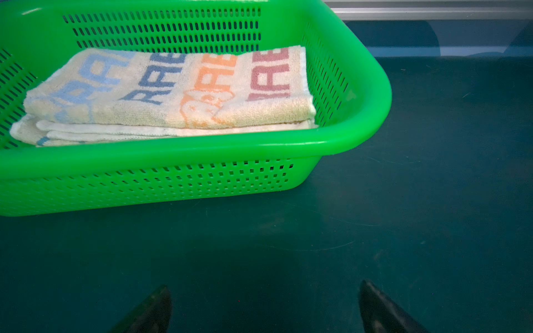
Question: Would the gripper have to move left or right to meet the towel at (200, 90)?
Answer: left

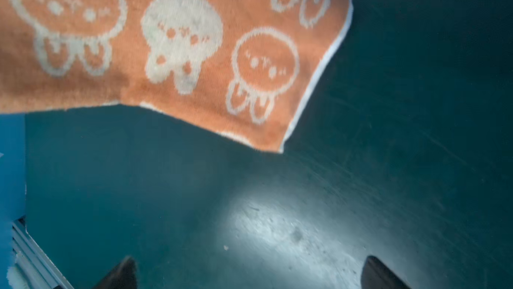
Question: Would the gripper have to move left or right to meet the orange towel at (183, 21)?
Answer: left

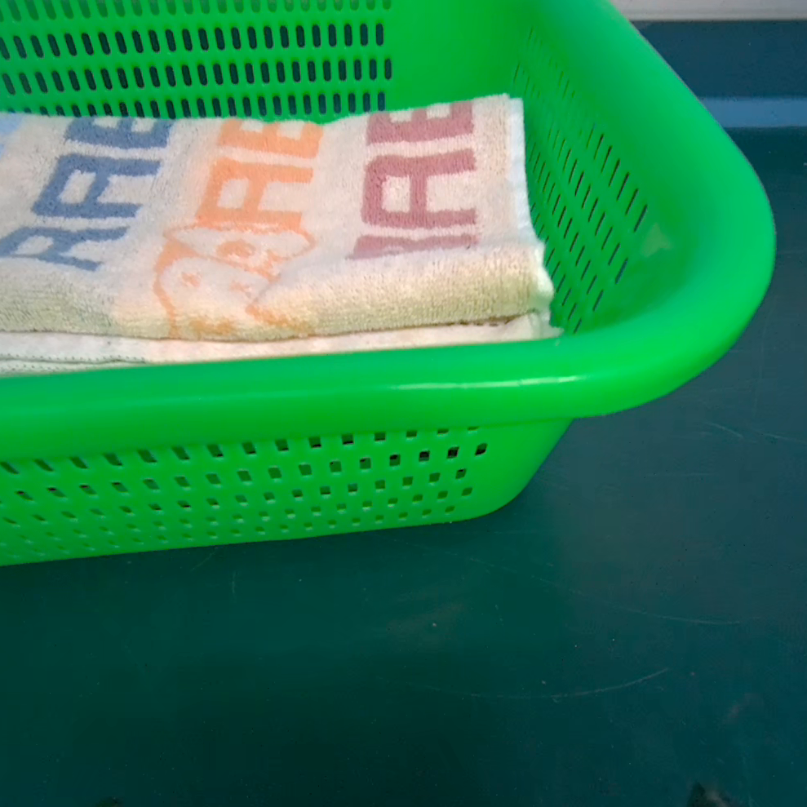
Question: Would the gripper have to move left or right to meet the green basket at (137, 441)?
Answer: left

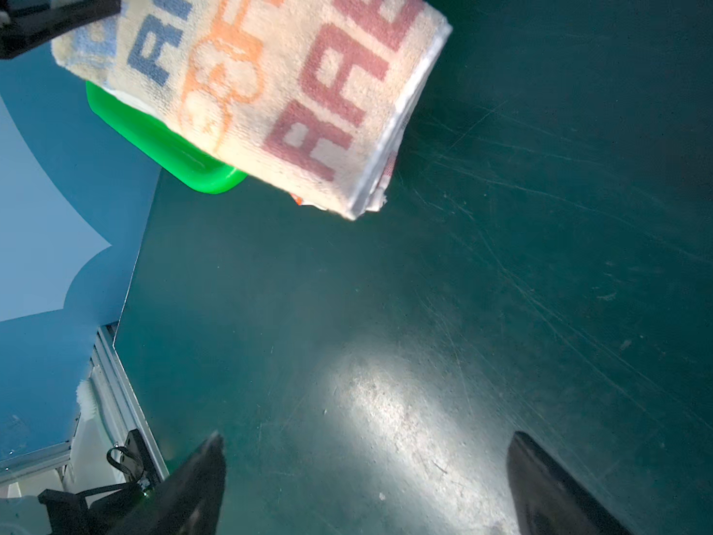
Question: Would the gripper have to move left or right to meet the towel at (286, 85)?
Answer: left

